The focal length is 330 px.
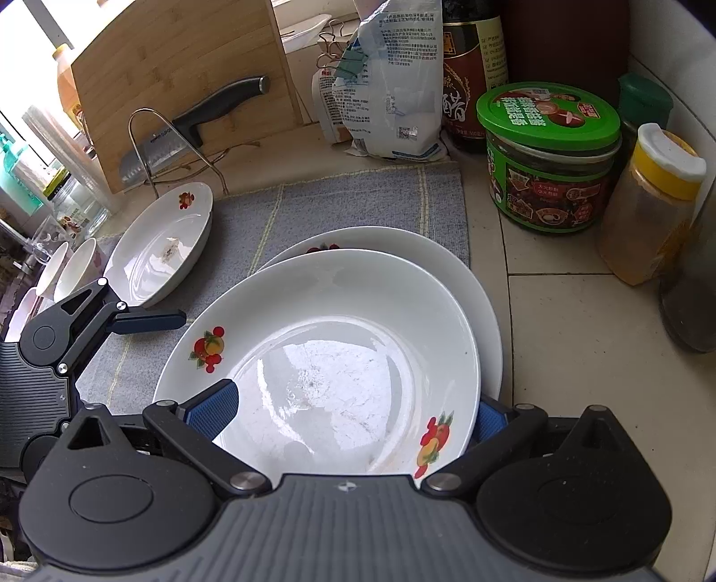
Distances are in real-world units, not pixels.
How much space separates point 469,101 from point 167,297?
0.333m

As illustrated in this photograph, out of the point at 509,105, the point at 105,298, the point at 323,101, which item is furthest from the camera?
the point at 323,101

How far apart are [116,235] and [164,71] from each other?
0.278m

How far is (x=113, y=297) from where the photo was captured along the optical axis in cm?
19.5

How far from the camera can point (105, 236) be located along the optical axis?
0.467 meters

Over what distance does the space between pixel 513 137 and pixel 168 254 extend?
1.151 ft

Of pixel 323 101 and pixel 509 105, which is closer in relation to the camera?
pixel 509 105

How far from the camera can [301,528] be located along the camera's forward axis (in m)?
0.043

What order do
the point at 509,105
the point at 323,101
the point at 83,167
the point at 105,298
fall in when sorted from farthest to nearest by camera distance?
the point at 83,167
the point at 323,101
the point at 105,298
the point at 509,105

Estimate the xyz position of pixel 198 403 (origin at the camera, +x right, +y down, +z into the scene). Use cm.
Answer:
(-5.0, 3.3, 10.2)

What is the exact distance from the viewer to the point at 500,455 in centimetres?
6.2

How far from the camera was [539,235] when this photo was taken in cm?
20.6

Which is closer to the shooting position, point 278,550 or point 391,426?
point 278,550

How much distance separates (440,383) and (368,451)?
4.4 centimetres

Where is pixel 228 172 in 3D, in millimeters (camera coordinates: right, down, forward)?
(-156, -178, 397)

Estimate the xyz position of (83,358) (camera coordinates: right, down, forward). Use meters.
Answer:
(-0.166, 0.033, 0.161)

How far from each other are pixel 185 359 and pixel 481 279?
7.41 inches

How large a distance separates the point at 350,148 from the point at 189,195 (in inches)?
7.85

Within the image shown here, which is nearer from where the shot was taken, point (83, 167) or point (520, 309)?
point (520, 309)

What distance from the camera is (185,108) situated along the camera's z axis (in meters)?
0.298

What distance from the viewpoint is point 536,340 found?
174mm

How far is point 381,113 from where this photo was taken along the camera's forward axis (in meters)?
0.249

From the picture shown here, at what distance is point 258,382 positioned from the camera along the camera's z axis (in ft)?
0.553
